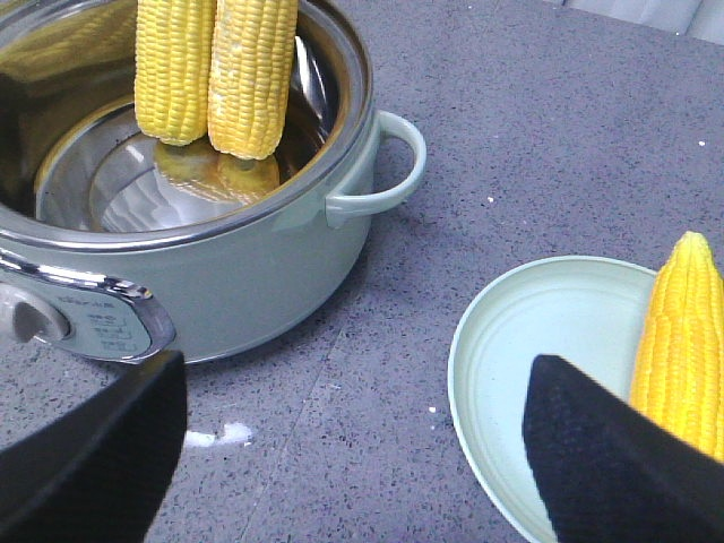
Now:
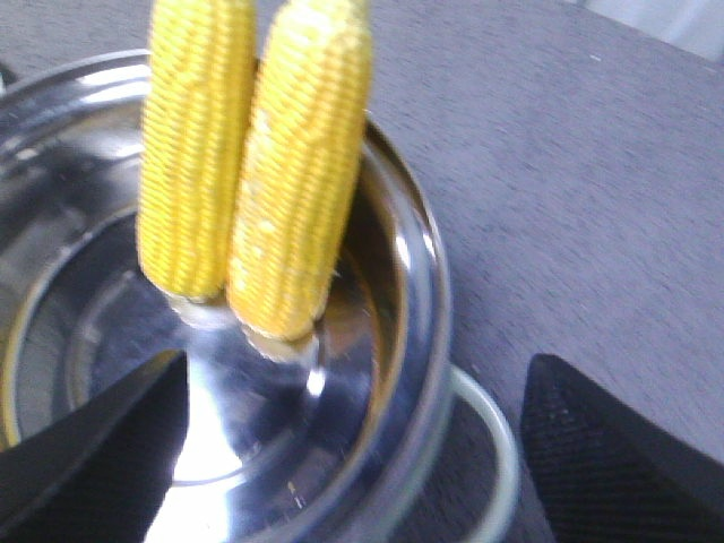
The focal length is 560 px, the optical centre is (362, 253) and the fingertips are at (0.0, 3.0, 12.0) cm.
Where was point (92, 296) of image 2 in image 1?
[97, 161]
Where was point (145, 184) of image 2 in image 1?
[142, 37]
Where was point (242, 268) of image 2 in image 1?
[220, 96]
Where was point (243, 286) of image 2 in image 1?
[222, 111]
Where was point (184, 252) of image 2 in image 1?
[175, 92]
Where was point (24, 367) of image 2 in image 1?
[46, 210]
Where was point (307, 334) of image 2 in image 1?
[270, 154]
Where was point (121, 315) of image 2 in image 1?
[122, 173]
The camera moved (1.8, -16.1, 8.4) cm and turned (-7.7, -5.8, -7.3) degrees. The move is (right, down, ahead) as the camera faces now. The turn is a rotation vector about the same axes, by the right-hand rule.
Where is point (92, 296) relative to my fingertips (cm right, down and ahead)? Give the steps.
Match in image 1: (97, 161)
Lens distortion: small
Without the rotation = (97, 161) rotated by (7.7, 5.8, 7.3) degrees = (174, 57)
Shift in y = 57 − 296 = -239 px
Pixels from centre = 57 − 253 = -196 px
Depth = (focal length × move down − pixels from centre × move ahead) ÷ shift = (560 × (-16.1) − (-196) × 8.4) ÷ (-239) = (-9016 − (-1646.4)) ÷ (-239) = -7369.6 ÷ (-239) = 30.8 cm
Right of the camera ≈ -14.7 cm
Down from the camera ≈ 2.4 cm
From the fingertips = (right, down, depth) − fingertips = (-14.7, 2.4, 30.8) − (0.0, 3.0, 12.0) = (-14.7, -0.6, 18.8) cm
Would closing now pinch that exact spot? no
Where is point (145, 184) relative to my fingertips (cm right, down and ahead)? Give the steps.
Match in image 1: (142, 37)
Lens distortion: small
Without the rotation = (142, 37) rotated by (7.7, 5.8, 7.3) degrees = (228, -70)
Shift in y = -70 − 184 = -254 px
Pixels from centre = -70 − 253 = -323 px
Depth = (focal length × move down − pixels from centre × move ahead) ÷ shift = (560 × (-16.1) − (-323) × 8.4) ÷ (-254) = (-9016 − (-2713.2)) ÷ (-254) = -6302.8 ÷ (-254) = 24.8 cm
Right of the camera = (x − centre x) × depth ÷ focal length = (145 − 362) × 24.8 ÷ 560 = -9.6 cm
Down from the camera = (y − centre y) × depth ÷ focal length = (184 − 253) × 24.8 ÷ 560 = -3.1 cm
From the fingertips = (right, down, depth) − fingertips = (-9.6, -3.1, 24.8) − (0.0, 3.0, 12.0) = (-9.6, -6.1, 12.8) cm
Would closing now pinch that exact spot? no
